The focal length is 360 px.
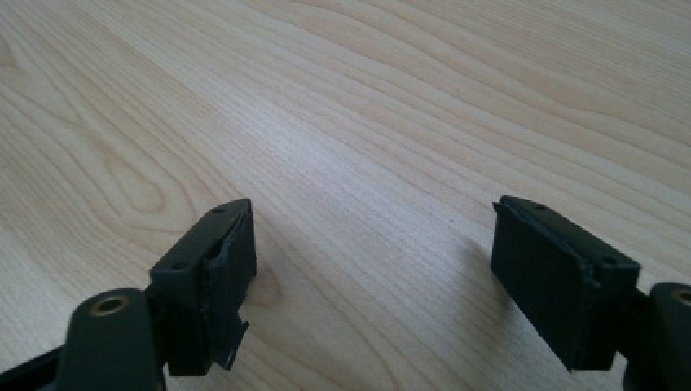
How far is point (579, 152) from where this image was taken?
12.5 centimetres

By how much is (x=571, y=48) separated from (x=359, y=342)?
152mm

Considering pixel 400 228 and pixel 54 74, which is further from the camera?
pixel 54 74

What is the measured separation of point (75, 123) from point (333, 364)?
5.02 inches

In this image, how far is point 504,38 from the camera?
0.512 ft

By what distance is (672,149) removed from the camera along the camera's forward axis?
0.126m

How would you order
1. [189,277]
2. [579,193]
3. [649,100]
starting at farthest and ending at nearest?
[649,100], [579,193], [189,277]

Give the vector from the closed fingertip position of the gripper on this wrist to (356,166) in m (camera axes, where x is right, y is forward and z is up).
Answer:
(-0.005, 0.009, 0.016)

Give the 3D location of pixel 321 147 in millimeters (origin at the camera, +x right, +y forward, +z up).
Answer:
(-8, 126, 17)

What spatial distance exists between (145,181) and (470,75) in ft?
0.422

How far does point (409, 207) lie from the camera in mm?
114

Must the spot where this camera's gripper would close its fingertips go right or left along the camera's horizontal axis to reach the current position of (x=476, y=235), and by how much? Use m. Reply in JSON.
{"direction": "right", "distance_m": 0.032}

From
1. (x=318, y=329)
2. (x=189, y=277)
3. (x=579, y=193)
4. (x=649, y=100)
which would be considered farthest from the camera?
(x=649, y=100)

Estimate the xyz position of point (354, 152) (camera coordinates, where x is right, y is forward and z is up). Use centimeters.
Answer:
(0.3, 12.5, 1.5)

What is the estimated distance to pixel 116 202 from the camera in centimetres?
11.5

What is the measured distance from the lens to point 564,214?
0.372 ft

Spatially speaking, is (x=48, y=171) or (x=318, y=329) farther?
(x=48, y=171)

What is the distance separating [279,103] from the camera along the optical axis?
137mm

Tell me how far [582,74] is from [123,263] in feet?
0.599

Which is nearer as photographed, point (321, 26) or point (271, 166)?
point (271, 166)

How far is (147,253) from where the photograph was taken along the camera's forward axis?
10.6cm

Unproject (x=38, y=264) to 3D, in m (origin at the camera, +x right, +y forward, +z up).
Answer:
(-0.091, 0.104, -0.021)

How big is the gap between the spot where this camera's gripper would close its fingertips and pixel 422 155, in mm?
30

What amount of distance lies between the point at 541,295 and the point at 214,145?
0.359 feet

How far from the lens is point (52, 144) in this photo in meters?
0.127

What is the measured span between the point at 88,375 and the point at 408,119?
116 mm

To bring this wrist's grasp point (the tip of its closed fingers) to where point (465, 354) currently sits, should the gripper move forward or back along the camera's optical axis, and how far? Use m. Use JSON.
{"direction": "back", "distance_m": 0.020}
